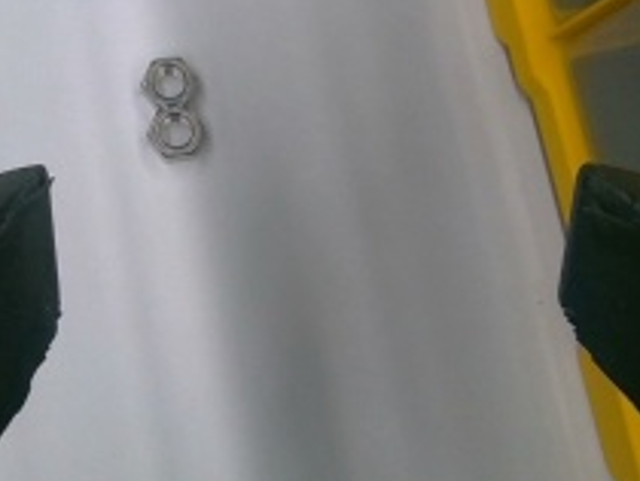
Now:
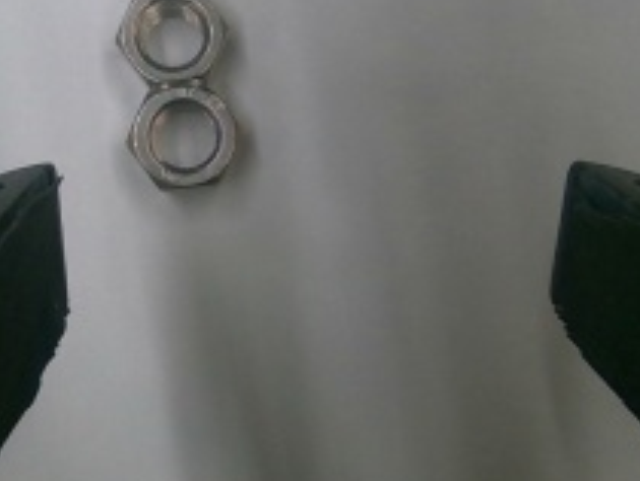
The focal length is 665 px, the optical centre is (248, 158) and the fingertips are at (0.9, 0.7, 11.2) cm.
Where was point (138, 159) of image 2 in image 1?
[152, 142]
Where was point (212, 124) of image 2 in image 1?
[188, 125]
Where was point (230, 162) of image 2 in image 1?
[199, 144]
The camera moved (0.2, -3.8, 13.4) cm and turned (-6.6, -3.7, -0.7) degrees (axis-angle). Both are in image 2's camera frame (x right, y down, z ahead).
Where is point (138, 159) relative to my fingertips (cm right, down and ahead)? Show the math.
In image 1: (152, 142)
Lens distortion: small
Without the rotation = (152, 142) rotated by (6.6, 3.7, 0.7) degrees = (196, 64)
Shift in y = 64 − 159 = -95 px
Pixels from centre = 64 − 158 = -94 px
Depth = (focal length × move down − pixels from centre × move ahead) / shift = (665 × (-3.8) − (-94) × 13.4) / (-95) = (-2527 − (-1259.6)) / (-95) = -1267.4 / (-95) = 13.3 cm
Right of the camera = (x − centre x) × depth / focal length = (138 − 248) × 13.3 / 665 = -2.2 cm
Down from the camera = (y − centre y) × depth / focal length = (159 − 158) × 13.3 / 665 = 0.0 cm
From the fingertips = (right, down, depth) − fingertips = (-2.2, 0.0, 13.3) − (0.9, 0.7, 11.2) = (-3.1, -0.7, 2.1) cm
Between the fingers? no
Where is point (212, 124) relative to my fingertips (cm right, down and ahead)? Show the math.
In image 1: (188, 125)
Lens distortion: small
Without the rotation = (188, 125) rotated by (6.6, 3.7, 0.7) degrees = (232, 47)
Shift in y = 47 − 124 = -77 px
Pixels from centre = 47 − 158 = -111 px
Depth = (focal length × move down − pixels from centre × move ahead) / shift = (665 × (-3.8) − (-111) × 13.4) / (-77) = (-2527 − (-1487.4)) / (-77) = -1039.6 / (-77) = 13.5 cm
Right of the camera = (x − centre x) × depth / focal length = (212 − 248) × 13.5 / 665 = -0.7 cm
Down from the camera = (y − centre y) × depth / focal length = (124 − 158) × 13.5 / 665 = -0.7 cm
From the fingertips = (right, down, depth) − fingertips = (-0.7, -0.7, 13.5) − (0.9, 0.7, 11.2) = (-1.6, -1.4, 2.3) cm
Between the fingers? no
